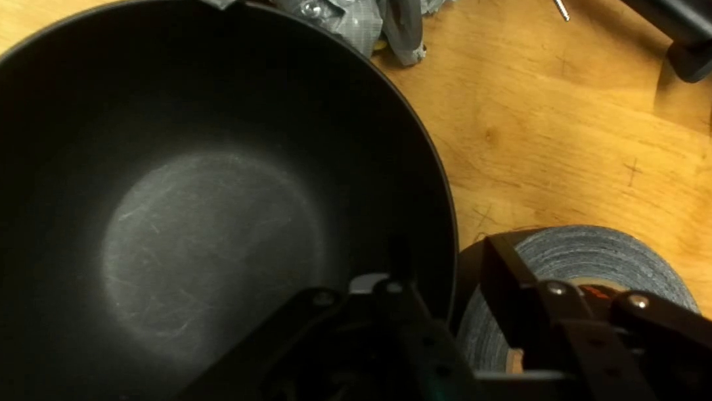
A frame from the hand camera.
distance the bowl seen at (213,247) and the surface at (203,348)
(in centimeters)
About 4.3 cm, straight-line.
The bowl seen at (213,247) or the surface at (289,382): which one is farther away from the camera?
The bowl seen at (213,247) is further away.
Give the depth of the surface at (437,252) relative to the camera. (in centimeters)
18.0 cm from the camera.
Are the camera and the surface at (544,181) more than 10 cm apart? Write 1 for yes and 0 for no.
1
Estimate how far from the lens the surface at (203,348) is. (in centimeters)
Maybe 20.7 cm.
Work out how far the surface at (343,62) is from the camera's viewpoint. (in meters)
Somewhere near 0.177 m.
